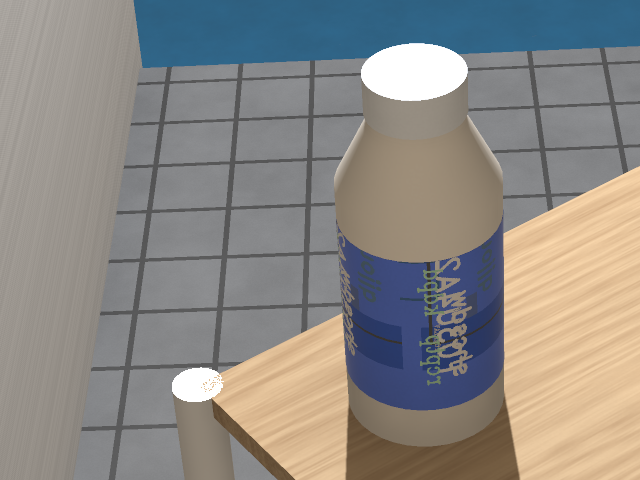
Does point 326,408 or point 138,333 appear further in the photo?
point 138,333

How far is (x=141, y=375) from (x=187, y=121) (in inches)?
10.16

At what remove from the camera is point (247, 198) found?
1248 mm

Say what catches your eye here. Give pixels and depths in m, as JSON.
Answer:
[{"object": "bottle", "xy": [421, 254], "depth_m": 0.563}]

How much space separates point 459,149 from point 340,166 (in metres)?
0.039

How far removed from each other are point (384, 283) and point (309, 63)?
811mm

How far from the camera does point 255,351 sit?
3.701 ft

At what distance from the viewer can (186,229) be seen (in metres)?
1.226

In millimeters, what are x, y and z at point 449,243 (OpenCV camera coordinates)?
(37, 1, 562)

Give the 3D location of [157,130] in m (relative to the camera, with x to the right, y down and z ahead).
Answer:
(-0.108, -0.073, 1.316)

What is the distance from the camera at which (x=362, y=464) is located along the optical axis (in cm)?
60.3

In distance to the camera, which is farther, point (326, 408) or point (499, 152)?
point (499, 152)

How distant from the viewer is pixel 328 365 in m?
0.641

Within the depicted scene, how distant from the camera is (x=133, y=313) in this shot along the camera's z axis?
116.3cm

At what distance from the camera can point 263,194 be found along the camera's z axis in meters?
1.250

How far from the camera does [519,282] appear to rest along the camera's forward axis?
66.9cm

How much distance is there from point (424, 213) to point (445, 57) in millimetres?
45

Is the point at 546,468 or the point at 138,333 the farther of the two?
the point at 138,333
